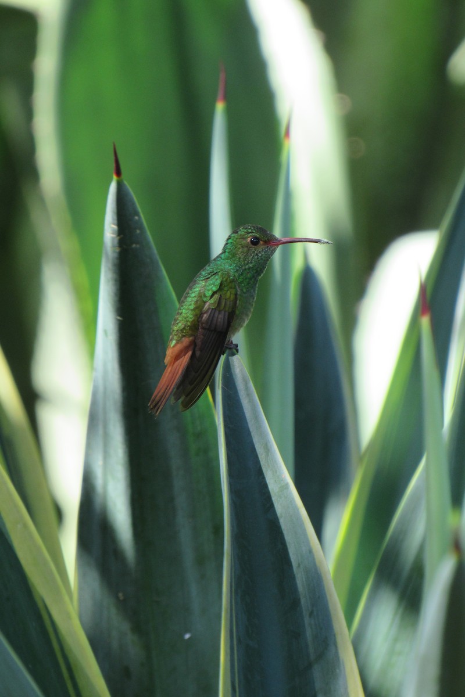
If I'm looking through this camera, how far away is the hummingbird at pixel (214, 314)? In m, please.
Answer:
~0.33 meters
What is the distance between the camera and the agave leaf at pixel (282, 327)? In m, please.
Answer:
~0.46 meters
